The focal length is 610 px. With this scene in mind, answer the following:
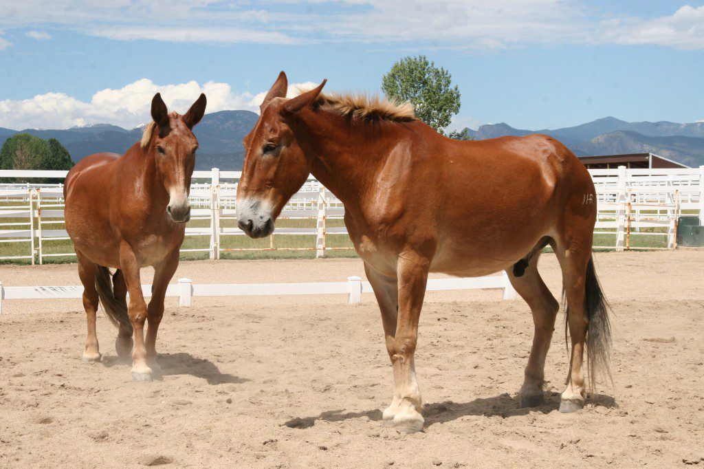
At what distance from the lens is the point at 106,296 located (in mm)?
6113

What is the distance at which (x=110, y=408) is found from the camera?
174 inches

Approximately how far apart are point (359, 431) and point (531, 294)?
173 cm

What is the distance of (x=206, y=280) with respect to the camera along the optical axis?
10969 millimetres

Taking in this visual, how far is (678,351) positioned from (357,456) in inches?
151

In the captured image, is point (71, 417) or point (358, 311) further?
point (358, 311)

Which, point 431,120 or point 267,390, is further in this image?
point 431,120

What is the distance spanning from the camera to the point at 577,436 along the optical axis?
12.5 ft

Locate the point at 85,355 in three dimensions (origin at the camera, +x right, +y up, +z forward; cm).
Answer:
(-258, -117, 588)

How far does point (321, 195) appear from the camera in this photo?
49.0 ft

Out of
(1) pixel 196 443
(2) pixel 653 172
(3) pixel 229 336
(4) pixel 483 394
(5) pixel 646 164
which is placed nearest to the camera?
(1) pixel 196 443

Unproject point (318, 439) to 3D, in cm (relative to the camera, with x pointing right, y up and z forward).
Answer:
(-20, -126, 372)

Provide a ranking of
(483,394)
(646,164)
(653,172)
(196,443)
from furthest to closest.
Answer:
(646,164) > (653,172) > (483,394) > (196,443)

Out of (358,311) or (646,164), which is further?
(646,164)

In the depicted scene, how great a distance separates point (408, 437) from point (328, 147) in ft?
6.18

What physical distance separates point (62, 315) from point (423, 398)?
5413 mm

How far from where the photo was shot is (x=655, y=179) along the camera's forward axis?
65.7ft

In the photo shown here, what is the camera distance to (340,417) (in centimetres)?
422

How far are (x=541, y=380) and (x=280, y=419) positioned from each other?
6.37ft

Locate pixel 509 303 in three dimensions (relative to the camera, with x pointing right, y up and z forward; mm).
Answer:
(2191, -964, 8461)

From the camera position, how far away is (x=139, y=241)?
527 centimetres

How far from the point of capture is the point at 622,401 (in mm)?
4469

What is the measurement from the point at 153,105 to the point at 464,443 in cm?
356
